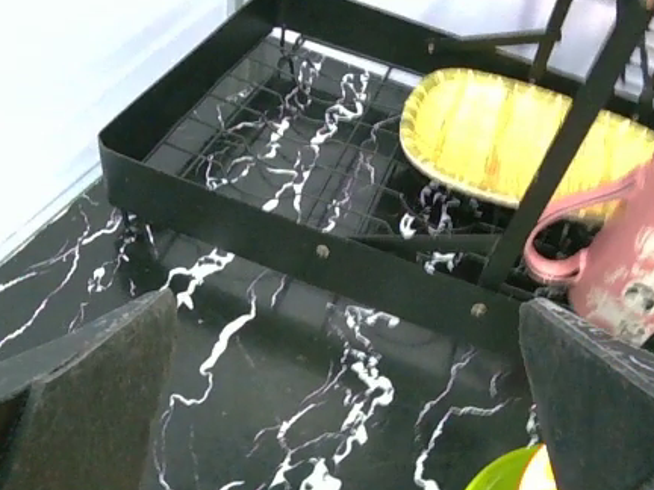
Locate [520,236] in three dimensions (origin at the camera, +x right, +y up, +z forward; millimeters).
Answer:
(97, 4, 290)

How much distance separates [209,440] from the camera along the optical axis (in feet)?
1.03

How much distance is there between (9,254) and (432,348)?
0.889ft

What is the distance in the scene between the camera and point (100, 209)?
1.360 feet

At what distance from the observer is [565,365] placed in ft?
0.39

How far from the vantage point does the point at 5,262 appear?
1.225 ft

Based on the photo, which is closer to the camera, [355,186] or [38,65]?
[38,65]

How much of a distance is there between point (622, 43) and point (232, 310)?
0.26m

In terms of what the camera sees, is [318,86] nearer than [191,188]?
No

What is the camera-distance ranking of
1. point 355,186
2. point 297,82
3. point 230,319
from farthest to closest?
point 297,82 > point 355,186 > point 230,319

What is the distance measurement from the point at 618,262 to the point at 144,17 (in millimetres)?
389

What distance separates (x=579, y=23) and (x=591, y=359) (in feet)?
1.57

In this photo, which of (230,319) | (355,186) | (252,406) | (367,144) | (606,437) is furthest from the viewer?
(367,144)

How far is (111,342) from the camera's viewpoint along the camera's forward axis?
111 millimetres

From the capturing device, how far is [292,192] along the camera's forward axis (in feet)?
1.50

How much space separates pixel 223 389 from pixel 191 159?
19.9 centimetres

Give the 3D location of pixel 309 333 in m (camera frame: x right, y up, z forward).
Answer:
(-0.010, -0.055, 0.369)

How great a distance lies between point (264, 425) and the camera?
32.3 cm

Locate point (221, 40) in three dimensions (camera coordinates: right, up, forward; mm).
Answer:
(-83, 162, 467)

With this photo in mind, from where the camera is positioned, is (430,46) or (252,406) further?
(430,46)

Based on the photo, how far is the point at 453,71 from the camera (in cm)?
49.5

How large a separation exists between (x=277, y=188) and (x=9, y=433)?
1.258 ft

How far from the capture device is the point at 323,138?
1.667 feet
